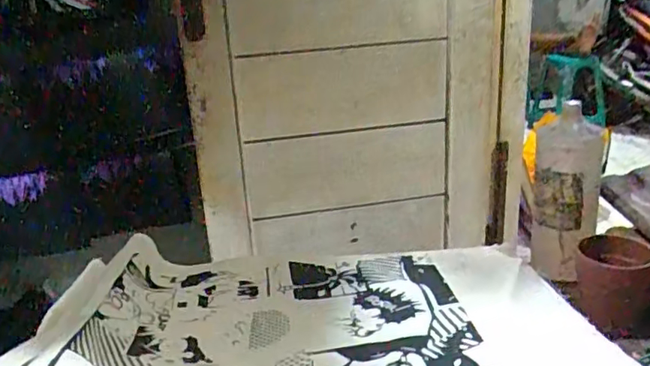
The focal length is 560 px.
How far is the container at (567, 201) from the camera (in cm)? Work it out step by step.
Endpoints: (574, 99), (558, 281)
True span ~ 24.2 cm
Span in the image = sqrt((574 - 558)**2 + (281 - 99)**2) = 183 px
Depth = focal length * true span / span in the image = 560 * 24.2 / 183 = 74.1 cm
